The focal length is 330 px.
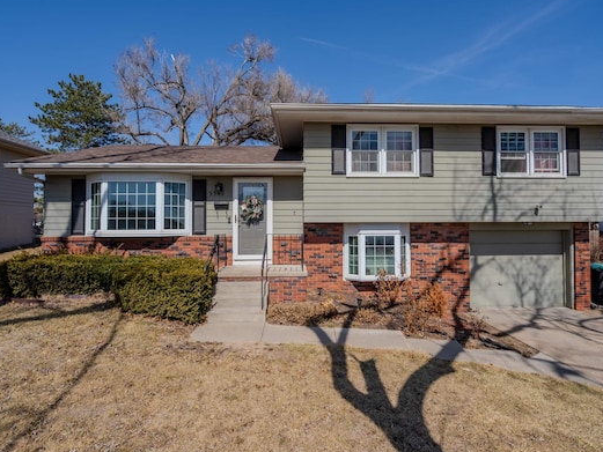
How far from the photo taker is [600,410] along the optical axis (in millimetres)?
3569

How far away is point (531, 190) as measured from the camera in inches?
298

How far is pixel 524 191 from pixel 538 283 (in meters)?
2.49

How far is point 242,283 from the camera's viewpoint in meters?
7.28

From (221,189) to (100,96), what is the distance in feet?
61.8

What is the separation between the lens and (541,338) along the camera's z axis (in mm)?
6000

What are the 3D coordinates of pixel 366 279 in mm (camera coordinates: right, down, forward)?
(1540, 1250, 7681)

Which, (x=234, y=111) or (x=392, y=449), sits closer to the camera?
(x=392, y=449)

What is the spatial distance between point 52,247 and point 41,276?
7.53ft

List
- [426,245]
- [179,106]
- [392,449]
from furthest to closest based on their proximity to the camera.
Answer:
[179,106] > [426,245] > [392,449]

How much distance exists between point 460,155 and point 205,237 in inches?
265

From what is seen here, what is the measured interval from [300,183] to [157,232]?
391cm

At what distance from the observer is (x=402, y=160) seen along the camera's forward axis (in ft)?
25.2

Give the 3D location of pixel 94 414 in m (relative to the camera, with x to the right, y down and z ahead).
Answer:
(-2.04, 1.85, 3.29)

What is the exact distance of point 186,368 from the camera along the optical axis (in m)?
4.26

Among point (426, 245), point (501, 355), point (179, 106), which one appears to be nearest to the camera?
point (501, 355)

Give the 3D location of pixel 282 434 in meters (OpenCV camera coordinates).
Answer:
(-0.17, 1.92, 3.05)

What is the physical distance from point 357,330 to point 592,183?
6.83m

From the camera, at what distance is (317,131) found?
7.58m

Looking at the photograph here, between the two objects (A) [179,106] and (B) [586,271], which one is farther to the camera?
(A) [179,106]

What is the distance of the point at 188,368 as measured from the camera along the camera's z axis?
168 inches

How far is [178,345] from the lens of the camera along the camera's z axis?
16.4 ft
